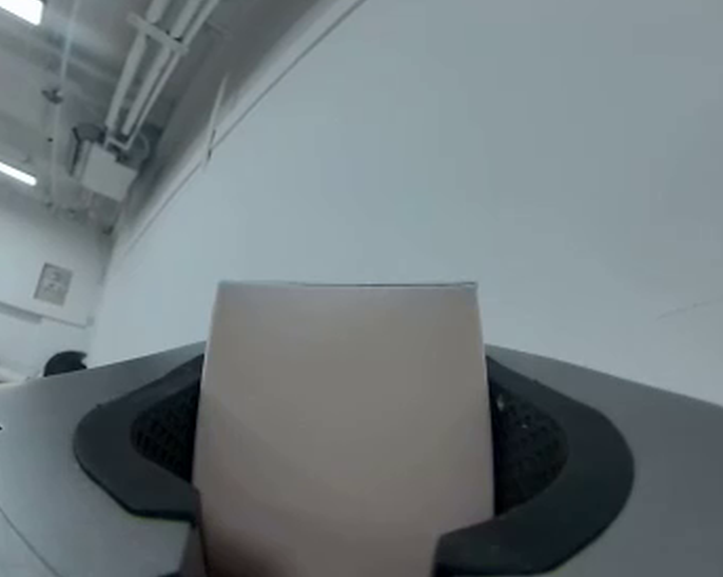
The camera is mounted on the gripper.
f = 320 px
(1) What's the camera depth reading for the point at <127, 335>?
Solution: It's 1.77 meters away.
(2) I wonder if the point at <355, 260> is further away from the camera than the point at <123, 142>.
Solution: nope
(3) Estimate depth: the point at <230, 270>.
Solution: 0.87 meters or so.
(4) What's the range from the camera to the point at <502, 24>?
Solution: About 0.38 meters from the camera.
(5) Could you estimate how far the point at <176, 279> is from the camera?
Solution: Around 1.24 meters.
